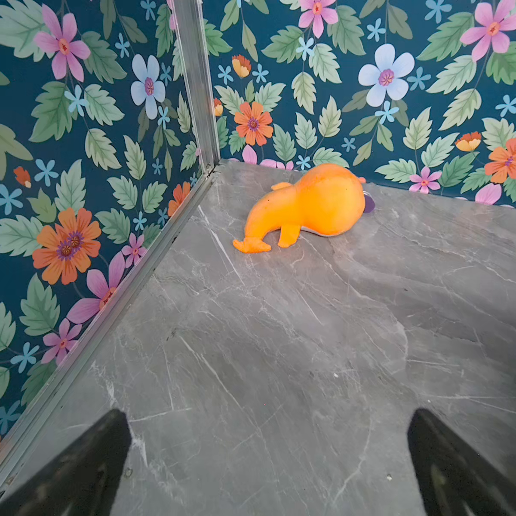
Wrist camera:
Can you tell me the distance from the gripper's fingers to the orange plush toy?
0.383 m in a straight line.
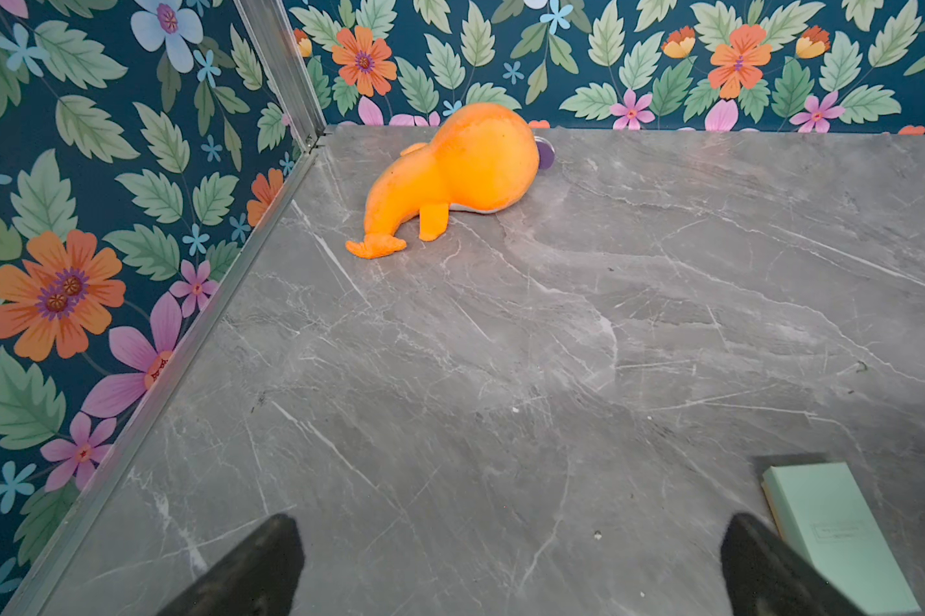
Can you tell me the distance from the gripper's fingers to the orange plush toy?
0.390 m in a straight line.
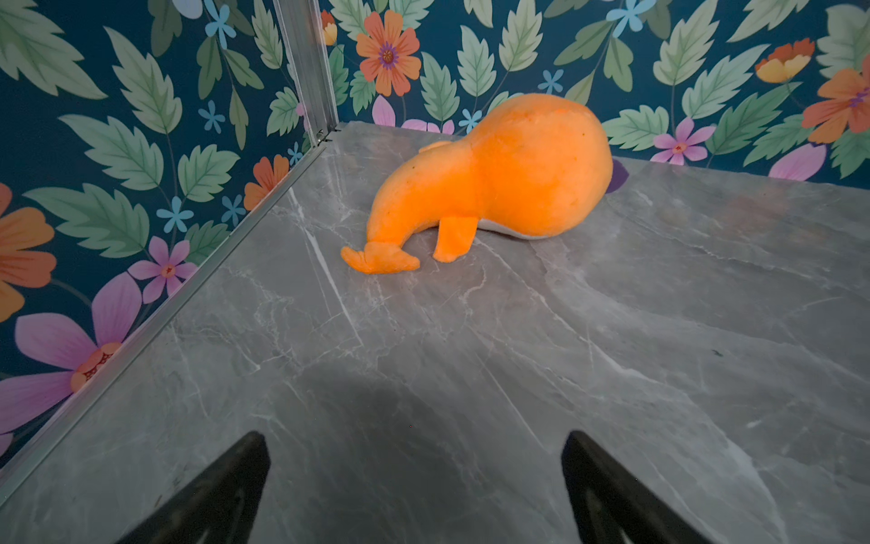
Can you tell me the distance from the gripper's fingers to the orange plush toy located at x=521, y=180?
0.188 m in a straight line.
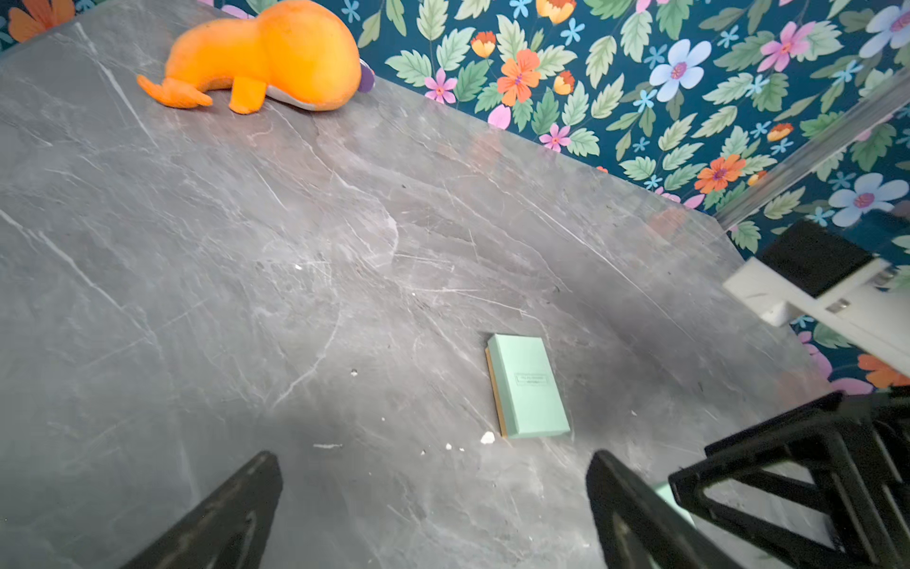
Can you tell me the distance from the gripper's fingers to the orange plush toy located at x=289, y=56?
0.413 m in a straight line.
